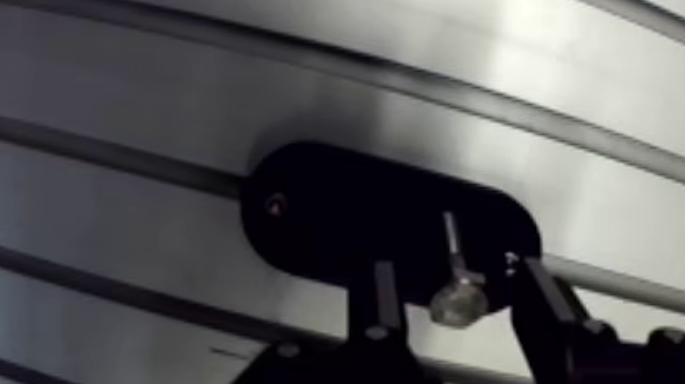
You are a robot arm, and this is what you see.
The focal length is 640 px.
The spot at (428,122) lies at roughly 21.4 cm from the camera.
The slotted table at (644,104) lies at roughly 21.3 cm from the camera.
The spot at (655,221) lies at roughly 22.3 cm from the camera.
The spot at (147,334) lies at roughly 23.0 cm from the camera.
The black oval holder at (326,214) lies at roughly 21.2 cm from the camera.
The spot at (473,182) lies at roughly 21.9 cm from the camera.
The straight-line distance between the slotted table at (644,104) and the spot at (428,122) is 8.1 cm.
